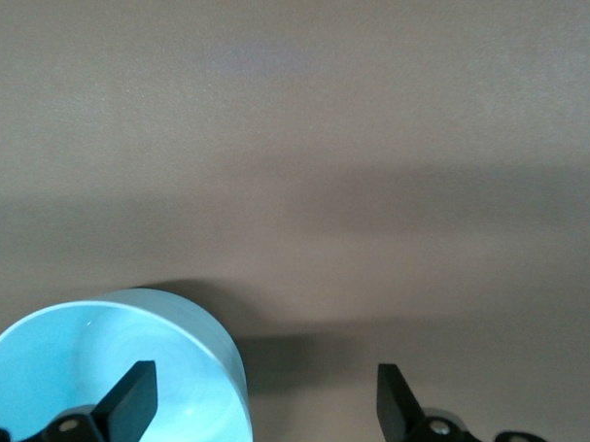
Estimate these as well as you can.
remaining TCP advance to the blue bowl at (60, 358)? Answer: ~0.021 m
How much do the fingers need to go left or right to get in line with the blue bowl at (60, 358)? Answer: left: 0.105 m
